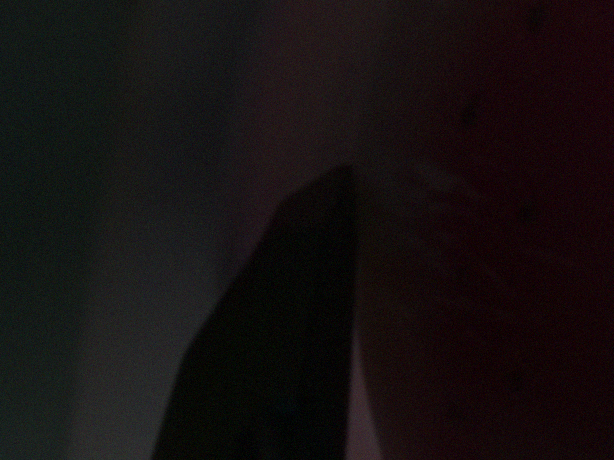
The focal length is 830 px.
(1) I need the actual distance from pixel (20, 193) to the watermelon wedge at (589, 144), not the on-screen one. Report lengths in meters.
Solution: 0.083 metres.
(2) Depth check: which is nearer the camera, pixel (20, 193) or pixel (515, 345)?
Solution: Pixel (515, 345).
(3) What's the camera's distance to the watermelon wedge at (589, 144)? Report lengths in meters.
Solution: 0.083 metres.
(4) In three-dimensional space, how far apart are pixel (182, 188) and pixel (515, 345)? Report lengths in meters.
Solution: 0.062 metres.
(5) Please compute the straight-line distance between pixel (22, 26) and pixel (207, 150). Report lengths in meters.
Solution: 0.032 metres.
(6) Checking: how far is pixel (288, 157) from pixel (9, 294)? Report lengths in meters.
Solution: 0.046 metres.
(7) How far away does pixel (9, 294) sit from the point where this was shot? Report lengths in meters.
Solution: 0.130 metres.
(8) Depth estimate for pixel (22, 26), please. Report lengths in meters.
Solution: 0.122 metres.
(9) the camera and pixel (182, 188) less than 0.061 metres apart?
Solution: No.
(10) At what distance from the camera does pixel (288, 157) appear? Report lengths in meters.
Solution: 0.141 metres.
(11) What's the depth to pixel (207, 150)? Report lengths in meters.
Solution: 0.136 metres.
